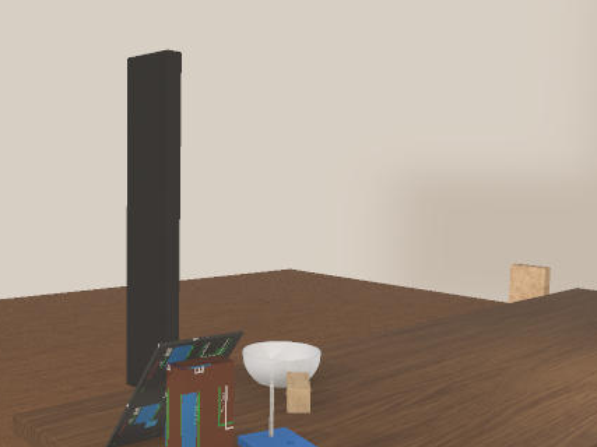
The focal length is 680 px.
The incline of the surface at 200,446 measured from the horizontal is 90 deg.
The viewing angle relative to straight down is 86 deg.
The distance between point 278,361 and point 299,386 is 8.6 centimeters.
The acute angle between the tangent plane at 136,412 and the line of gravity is 39 deg.
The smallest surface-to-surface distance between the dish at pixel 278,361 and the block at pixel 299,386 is 1.0 centimeters.
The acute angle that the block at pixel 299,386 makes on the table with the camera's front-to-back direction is 2 deg.
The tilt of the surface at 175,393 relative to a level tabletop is 90 deg.
